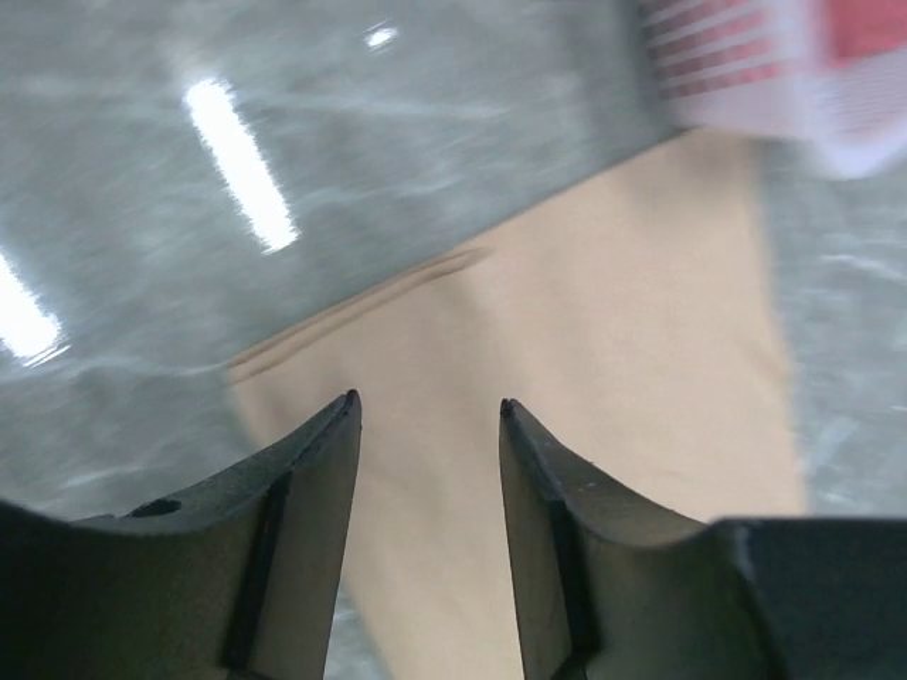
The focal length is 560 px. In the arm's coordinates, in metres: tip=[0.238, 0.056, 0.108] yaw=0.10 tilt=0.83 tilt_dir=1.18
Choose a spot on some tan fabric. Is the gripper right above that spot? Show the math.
Tan fabric: pixel (612, 310)
Going straight down, the gripper lands at: (329, 348)
Gap right in the picture ≈ 0.155 m
Gap up in the picture ≈ 0.010 m
Picture right, in the arm's axes = (cos(yaw), sin(yaw)) = (cos(0.10), sin(0.10)) = (0.995, 0.100)
Picture up, in the arm's axes = (-sin(yaw), cos(yaw)) = (-0.100, 0.995)
Move = gap right · picture right + gap up · picture up = 0.155 · (0.995, 0.100) + 0.010 · (-0.100, 0.995) = (0.153, 0.025) m
Target = tip + move = (0.238, 0.056) + (0.153, 0.025) = (0.391, 0.081) m
Length of the move = √(0.153² + 0.025²) = 0.155 m
Lined up (within 0.02 m)? 0.155 ≥ 0.02, so no
